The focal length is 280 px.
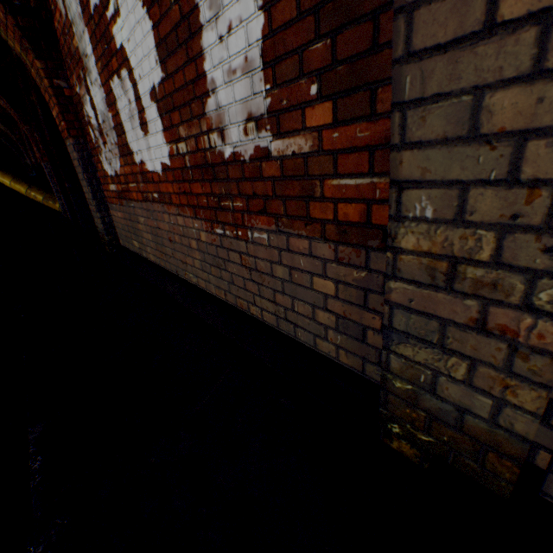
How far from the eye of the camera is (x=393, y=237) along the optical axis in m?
0.81

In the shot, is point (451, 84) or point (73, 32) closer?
point (451, 84)

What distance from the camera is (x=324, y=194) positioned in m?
1.18

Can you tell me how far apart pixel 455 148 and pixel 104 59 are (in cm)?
319

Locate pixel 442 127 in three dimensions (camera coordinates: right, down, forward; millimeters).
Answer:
(381, -342, 634)

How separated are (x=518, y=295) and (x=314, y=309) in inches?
35.9

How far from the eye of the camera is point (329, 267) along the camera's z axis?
1.29 meters

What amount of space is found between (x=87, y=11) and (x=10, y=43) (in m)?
2.23

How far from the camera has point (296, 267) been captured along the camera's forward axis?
4.81 feet

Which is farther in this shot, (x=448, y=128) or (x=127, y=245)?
(x=127, y=245)

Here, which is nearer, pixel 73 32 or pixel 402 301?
pixel 402 301

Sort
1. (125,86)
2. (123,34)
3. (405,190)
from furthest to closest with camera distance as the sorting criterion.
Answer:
1. (125,86)
2. (123,34)
3. (405,190)

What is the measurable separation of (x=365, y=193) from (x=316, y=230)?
298 mm

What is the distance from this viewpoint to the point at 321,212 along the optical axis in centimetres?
122

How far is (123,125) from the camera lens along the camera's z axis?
8.82ft

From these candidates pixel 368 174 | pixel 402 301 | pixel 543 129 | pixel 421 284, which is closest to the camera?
pixel 543 129

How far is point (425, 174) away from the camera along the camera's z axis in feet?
2.28

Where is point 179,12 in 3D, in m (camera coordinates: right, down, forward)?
(-0.53, -1.44, 1.50)

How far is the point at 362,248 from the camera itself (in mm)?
1126

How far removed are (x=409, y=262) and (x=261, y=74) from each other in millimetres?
1053

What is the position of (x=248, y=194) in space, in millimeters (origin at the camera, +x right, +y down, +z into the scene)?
(-160, -464, 1571)

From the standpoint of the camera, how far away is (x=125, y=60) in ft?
7.15

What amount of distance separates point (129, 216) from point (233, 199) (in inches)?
99.3
